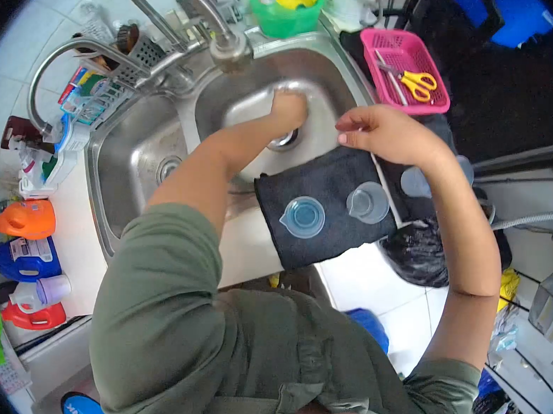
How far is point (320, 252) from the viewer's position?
0.343m

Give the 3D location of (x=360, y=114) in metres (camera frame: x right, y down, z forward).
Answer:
(0.096, -0.108, 0.220)

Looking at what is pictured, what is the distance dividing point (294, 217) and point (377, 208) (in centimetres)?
11.3

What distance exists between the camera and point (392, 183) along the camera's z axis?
32.1 centimetres

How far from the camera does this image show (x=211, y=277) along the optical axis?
173 mm

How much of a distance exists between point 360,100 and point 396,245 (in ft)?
2.511

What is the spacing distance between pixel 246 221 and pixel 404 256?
858mm

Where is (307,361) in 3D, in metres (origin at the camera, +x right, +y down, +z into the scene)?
(0.031, 0.161, 0.183)

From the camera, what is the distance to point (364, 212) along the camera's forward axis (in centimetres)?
27.1

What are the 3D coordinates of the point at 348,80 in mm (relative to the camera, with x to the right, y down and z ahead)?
(136, -248, 353)

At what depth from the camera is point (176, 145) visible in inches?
23.22

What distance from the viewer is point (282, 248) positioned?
0.351m

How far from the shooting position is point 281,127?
382mm

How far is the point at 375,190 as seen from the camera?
0.270 m

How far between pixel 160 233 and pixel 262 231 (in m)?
0.216

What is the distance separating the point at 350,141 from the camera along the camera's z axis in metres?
0.234
